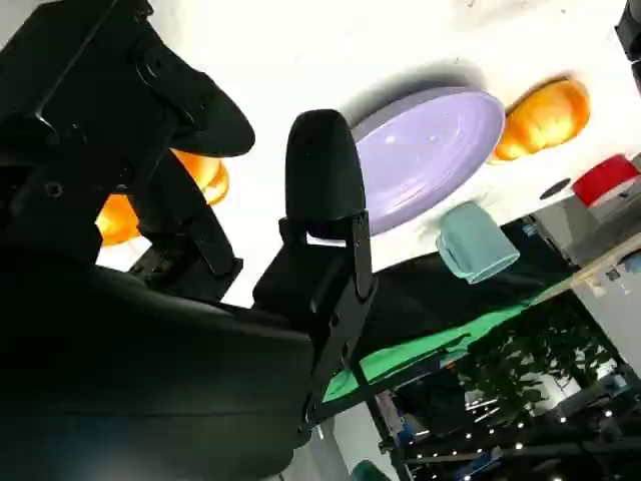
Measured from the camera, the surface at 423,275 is 107.1 cm away.
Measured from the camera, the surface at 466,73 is 29.4 cm away.
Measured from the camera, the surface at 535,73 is 33.8 cm away.
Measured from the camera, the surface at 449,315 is 102.7 cm away.
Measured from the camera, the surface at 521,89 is 35.1 cm away.
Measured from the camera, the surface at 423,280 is 106.4 cm away.
